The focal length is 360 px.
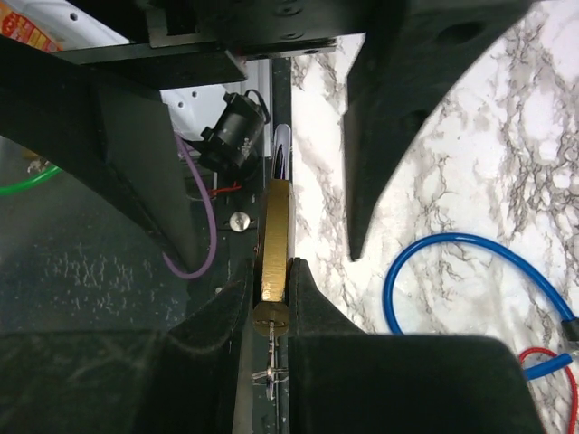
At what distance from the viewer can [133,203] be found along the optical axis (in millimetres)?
120

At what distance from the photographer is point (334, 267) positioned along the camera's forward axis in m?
0.480

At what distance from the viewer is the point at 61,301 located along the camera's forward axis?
20.67 inches

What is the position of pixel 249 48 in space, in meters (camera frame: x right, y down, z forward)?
(-0.016, -0.062, 0.129)

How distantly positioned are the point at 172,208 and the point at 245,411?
3.90 inches

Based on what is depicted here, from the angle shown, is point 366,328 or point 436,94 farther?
point 366,328

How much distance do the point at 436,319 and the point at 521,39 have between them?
437 millimetres

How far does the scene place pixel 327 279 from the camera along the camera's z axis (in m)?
0.476

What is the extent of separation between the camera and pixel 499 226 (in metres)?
0.461

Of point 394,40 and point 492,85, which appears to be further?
point 492,85

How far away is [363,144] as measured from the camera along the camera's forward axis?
104mm

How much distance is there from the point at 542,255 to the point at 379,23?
478mm

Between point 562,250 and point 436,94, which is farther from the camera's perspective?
point 562,250

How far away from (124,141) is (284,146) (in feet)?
0.238

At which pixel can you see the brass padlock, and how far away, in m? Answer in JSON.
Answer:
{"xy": [276, 237], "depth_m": 0.130}

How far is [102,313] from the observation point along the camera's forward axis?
20.08 inches

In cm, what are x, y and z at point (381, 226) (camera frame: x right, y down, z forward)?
(12.2, 1.0, 48.4)

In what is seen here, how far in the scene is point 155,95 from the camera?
0.143 meters
